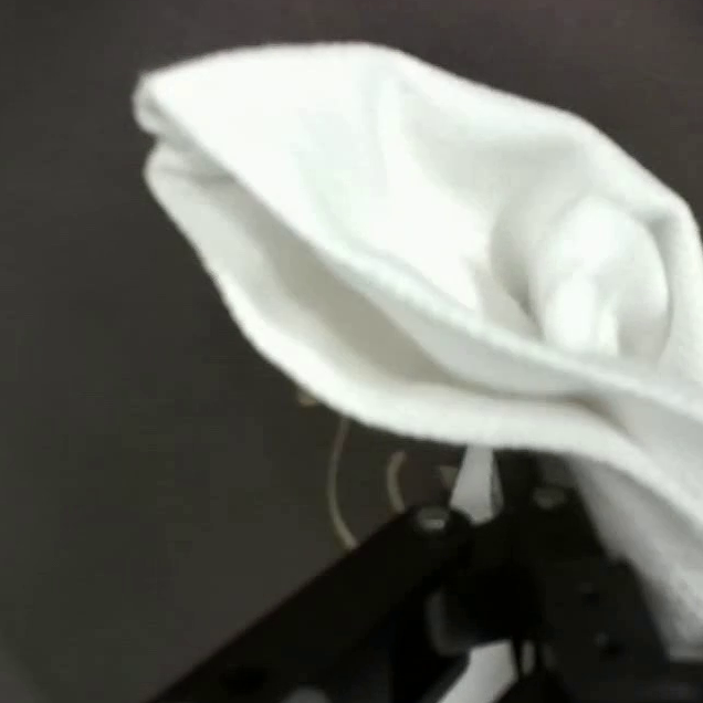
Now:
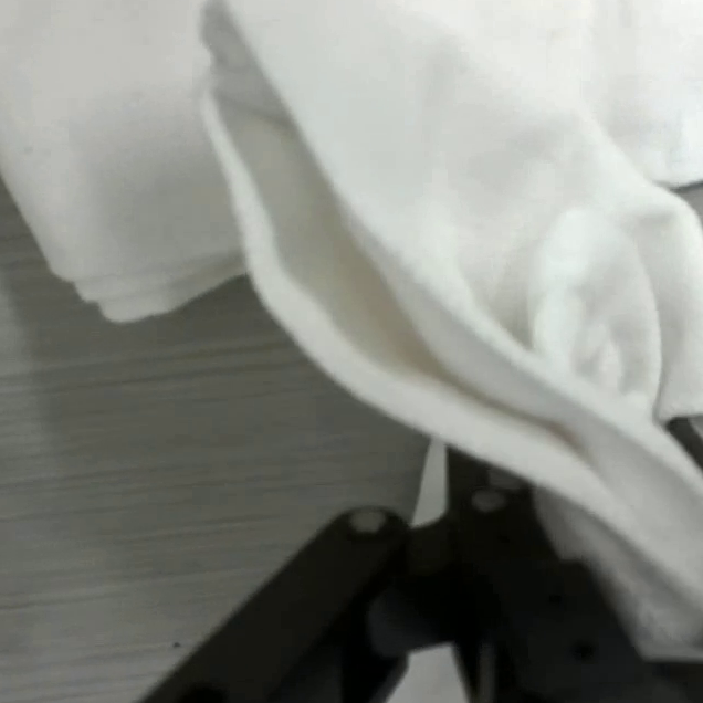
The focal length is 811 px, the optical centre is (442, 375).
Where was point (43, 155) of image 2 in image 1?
out of view
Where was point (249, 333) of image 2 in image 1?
out of view
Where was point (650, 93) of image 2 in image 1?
out of view
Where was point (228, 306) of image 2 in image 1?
out of view
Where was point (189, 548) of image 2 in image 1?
out of view
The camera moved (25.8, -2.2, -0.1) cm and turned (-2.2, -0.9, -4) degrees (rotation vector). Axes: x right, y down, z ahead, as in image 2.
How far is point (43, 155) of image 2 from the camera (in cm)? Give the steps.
Match in image 1: out of view, so can't triangulate
Depth ≈ 15.0 cm
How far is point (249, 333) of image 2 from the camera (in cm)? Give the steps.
Match in image 1: out of view, so can't triangulate
Depth ≈ 18.9 cm
